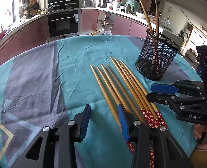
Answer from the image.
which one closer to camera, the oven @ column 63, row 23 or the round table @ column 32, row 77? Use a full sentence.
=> Between the oven @ column 63, row 23 and the round table @ column 32, row 77, the lens is nearest to the round table.
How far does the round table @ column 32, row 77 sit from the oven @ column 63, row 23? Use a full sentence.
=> The distance from the oven @ column 63, row 23 to the round table @ column 32, row 77 is 84.7 in.
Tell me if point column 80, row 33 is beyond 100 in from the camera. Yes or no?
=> no
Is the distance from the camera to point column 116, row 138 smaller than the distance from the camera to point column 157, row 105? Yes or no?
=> yes
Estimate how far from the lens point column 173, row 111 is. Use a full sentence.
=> The range from the camera to point column 173, row 111 is 5.2 in.
